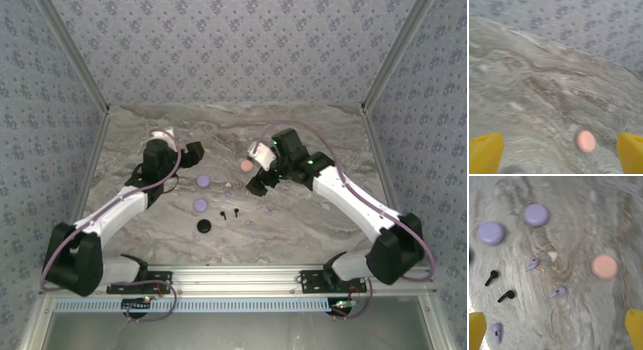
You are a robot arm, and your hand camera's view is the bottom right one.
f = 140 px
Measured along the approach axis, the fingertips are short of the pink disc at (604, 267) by 17 cm.
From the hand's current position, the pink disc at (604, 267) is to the right.
